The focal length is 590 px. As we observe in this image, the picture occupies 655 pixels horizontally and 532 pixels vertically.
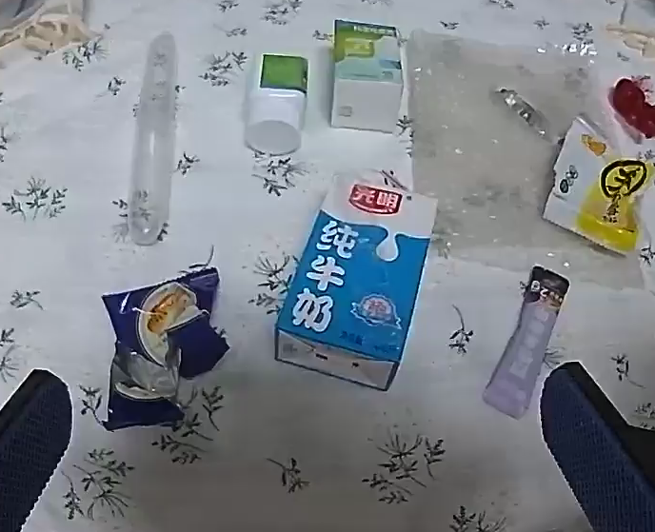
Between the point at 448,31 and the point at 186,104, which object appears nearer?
the point at 186,104

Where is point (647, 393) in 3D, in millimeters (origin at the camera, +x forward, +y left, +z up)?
(328, -204, -84)

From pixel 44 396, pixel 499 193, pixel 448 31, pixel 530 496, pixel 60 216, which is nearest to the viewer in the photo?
pixel 44 396

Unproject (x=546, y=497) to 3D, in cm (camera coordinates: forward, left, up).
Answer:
(28.8, -12.0, -12.8)

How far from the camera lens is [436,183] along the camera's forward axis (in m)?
0.401

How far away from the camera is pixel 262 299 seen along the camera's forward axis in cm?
34.0

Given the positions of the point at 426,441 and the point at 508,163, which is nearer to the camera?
the point at 426,441

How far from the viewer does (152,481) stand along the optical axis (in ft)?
0.902

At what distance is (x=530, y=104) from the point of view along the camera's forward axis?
46.1cm

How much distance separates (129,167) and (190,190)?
0.049 metres

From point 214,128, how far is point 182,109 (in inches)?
1.27

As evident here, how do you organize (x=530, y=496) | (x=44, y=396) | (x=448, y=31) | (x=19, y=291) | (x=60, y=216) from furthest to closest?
(x=448, y=31), (x=60, y=216), (x=19, y=291), (x=530, y=496), (x=44, y=396)

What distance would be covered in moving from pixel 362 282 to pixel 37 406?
0.224m

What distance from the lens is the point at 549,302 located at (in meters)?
0.350

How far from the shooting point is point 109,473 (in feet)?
0.894

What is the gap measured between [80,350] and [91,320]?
20 millimetres

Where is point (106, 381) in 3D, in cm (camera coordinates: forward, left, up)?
(30.0, 12.0, -6.4)

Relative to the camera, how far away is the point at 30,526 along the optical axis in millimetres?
249

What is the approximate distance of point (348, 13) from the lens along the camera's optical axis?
1.659ft

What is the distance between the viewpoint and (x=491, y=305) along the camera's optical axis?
0.351m

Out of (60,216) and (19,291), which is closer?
(19,291)

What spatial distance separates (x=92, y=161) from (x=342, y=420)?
9.53 inches

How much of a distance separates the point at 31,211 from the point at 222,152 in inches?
5.43
